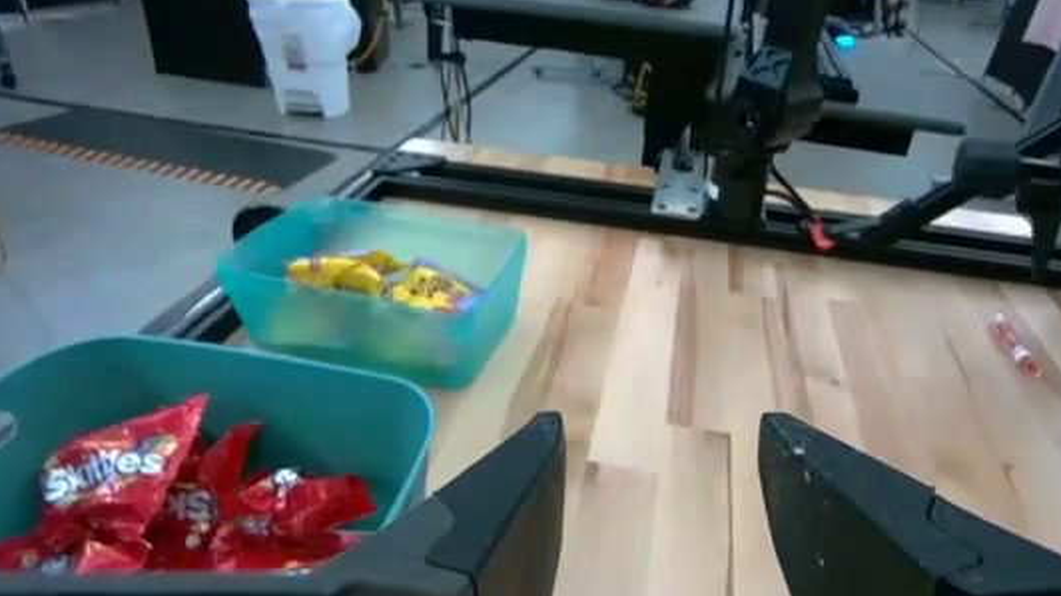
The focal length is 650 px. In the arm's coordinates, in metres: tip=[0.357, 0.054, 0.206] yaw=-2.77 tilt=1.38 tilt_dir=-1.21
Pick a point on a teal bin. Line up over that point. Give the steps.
Teal bin: pixel (336, 327)
Where the gripper would land: below the image
Error right in the image ≈ -0.177 m
Error up in the image ≈ 0.277 m
Image right, in the arm's axes = (cos(yaw), sin(yaw)) = (cos(-2.77), sin(-2.77)) = (-0.932, -0.363)
Image up, in the arm's axes = (-sin(yaw), cos(yaw)) = (0.363, -0.932)
Move = error right × image right + error up × image up = -0.177 × (-0.932, -0.363) + 0.277 × (0.363, -0.932) = (0.266, -0.194) m
New position = tip + move = (0.357, 0.054) + (0.266, -0.194) = (0.623, -0.140) m
Distance to move = √(0.266² + (-0.194)²) = 0.329 m
Lined up already (within 0.02 m)? 0.329 ≥ 0.02, so no
